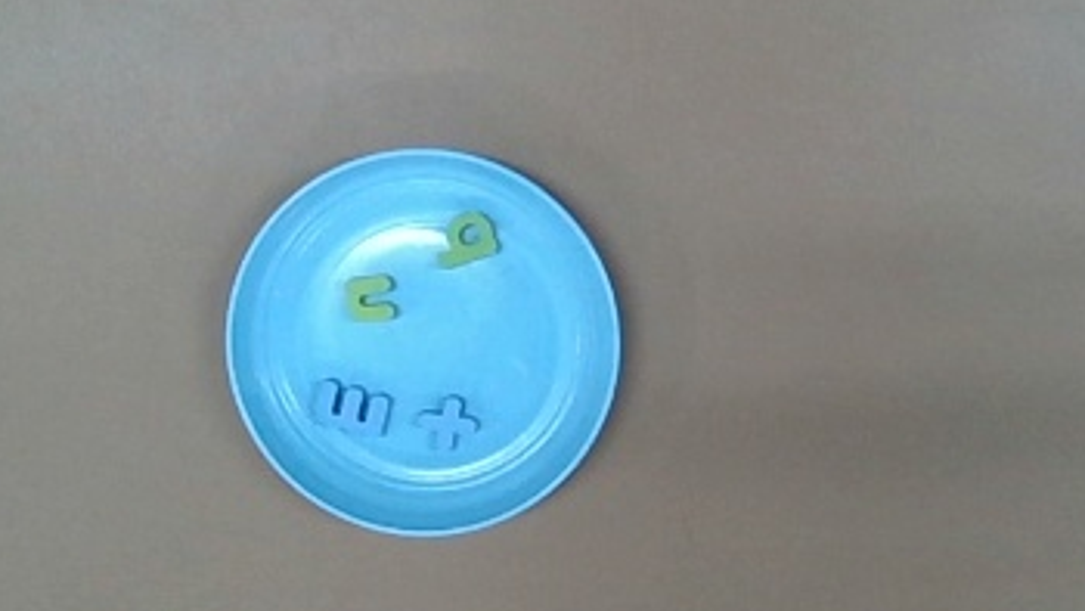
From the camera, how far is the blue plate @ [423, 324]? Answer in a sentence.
The camera is separated from the blue plate @ [423, 324] by 627mm.
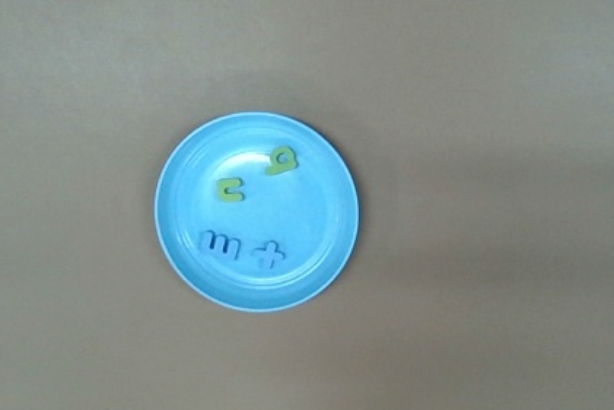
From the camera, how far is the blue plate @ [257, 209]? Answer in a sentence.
The camera is separated from the blue plate @ [257, 209] by 570mm.
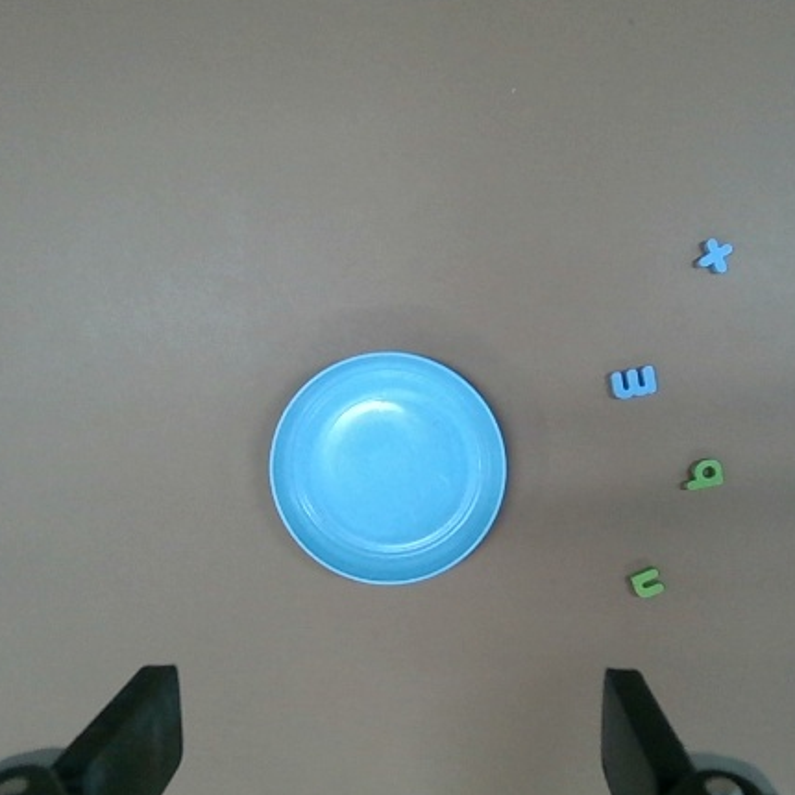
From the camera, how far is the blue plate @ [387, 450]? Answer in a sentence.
The camera is separated from the blue plate @ [387, 450] by 623mm.
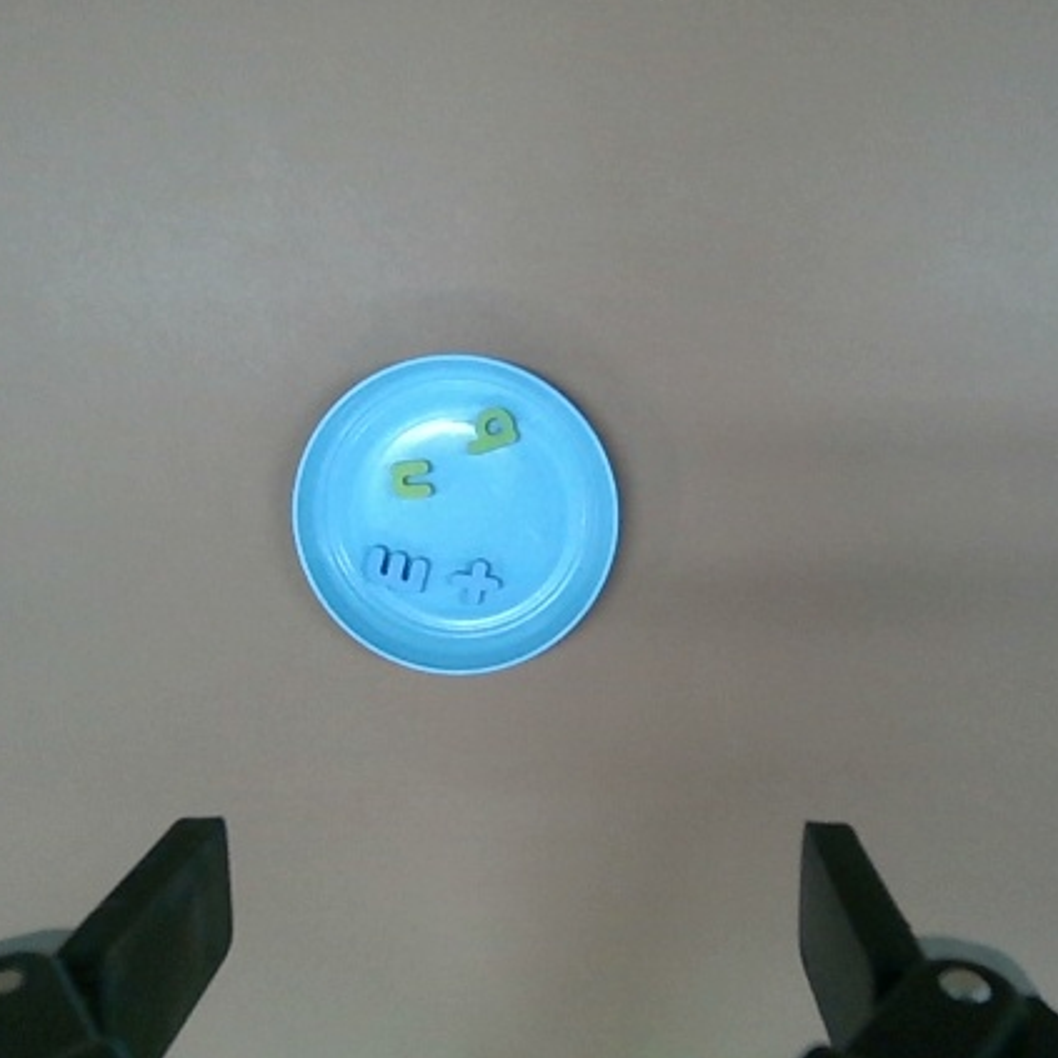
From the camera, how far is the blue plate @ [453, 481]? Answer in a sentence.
The camera is separated from the blue plate @ [453, 481] by 609mm.
